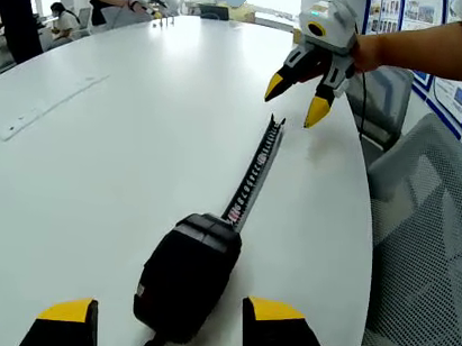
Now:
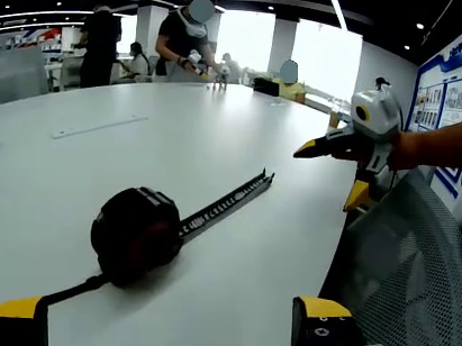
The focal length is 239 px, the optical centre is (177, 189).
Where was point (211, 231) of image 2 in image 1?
[252, 218]
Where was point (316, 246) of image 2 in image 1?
[353, 201]
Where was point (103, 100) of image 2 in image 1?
[45, 71]
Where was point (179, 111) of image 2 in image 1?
[136, 59]
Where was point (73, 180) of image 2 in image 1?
[48, 197]
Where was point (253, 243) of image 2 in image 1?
[298, 219]
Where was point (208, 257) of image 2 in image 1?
[262, 258]
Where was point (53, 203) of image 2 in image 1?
[38, 245]
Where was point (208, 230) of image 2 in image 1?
[248, 219]
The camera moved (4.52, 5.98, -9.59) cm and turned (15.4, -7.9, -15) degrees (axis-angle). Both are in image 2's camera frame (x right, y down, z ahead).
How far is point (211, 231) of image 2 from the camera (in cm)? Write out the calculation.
Match in image 1: (252, 218)
Lens distortion: small
Without the rotation = (252, 218) rotated by (-15.4, 7.9, 15) degrees = (277, 317)
Parallax in y = 317 - 231 = 86 px
Pixels from centre = 317 - 189 = 128 px
Depth = (focal length × move down - pixels from centre × move ahead) / parallax = (239 × 5.98 - 128 × (-9.59)) / 86 = (1429.22 - (-1227.52)) / 86 = 2656.74 / 86 = 30.9 cm
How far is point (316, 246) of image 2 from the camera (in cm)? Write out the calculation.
Match in image 1: (353, 201)
Lens distortion: too large to triangulate
Estimated depth ≈ 29.5 cm
